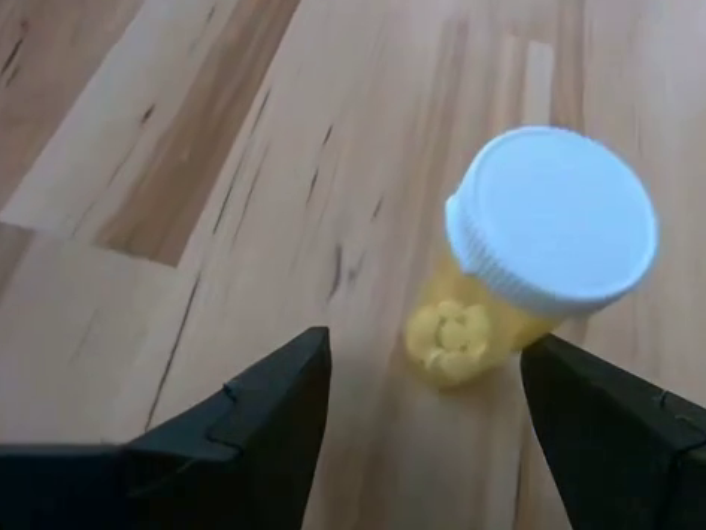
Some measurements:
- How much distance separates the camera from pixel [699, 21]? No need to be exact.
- 18 centimeters.
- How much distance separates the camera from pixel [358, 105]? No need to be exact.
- 15 centimeters.
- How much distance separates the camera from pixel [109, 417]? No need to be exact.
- 10 centimeters.
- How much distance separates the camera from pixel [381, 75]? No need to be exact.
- 15 centimeters.
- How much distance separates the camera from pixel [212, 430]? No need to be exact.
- 6 centimeters.
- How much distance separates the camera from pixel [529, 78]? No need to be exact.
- 16 centimeters.
